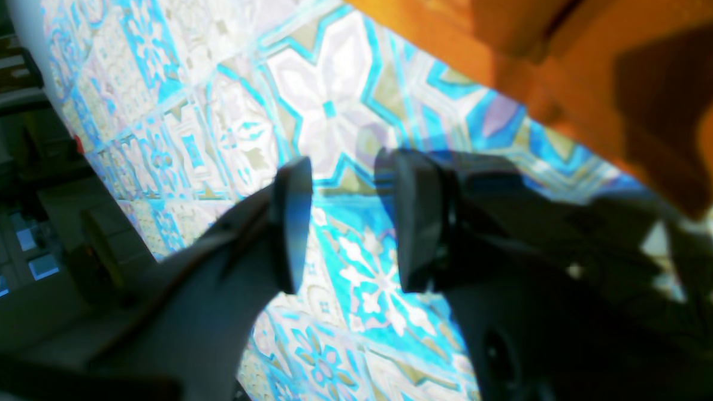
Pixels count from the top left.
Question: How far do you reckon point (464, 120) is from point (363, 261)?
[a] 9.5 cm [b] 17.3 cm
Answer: a

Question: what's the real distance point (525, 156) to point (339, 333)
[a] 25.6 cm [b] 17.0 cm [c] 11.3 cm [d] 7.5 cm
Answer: b

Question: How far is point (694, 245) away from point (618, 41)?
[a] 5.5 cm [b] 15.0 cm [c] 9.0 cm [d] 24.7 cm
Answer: a

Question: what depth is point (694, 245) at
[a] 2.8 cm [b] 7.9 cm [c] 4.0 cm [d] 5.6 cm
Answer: b

